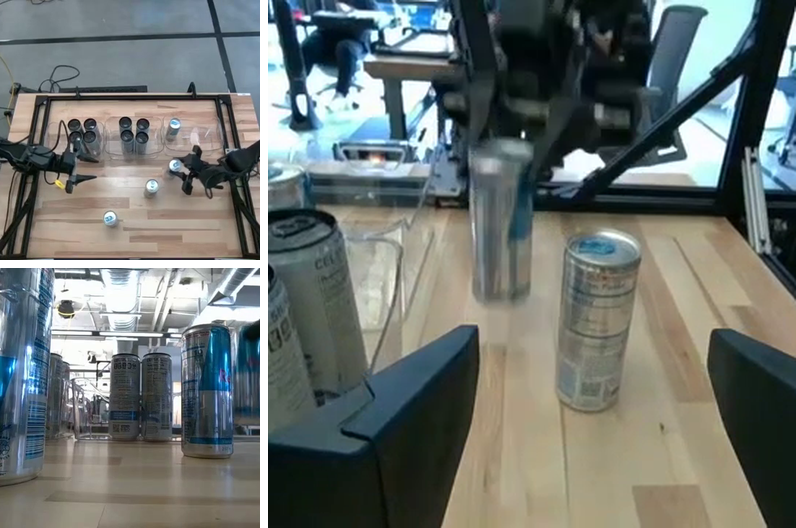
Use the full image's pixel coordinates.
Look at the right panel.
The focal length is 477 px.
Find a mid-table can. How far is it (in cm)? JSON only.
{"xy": [601, 323], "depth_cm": 33.2}
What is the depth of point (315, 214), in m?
0.283
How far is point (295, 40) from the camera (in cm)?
330.9
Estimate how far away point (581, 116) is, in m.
0.379
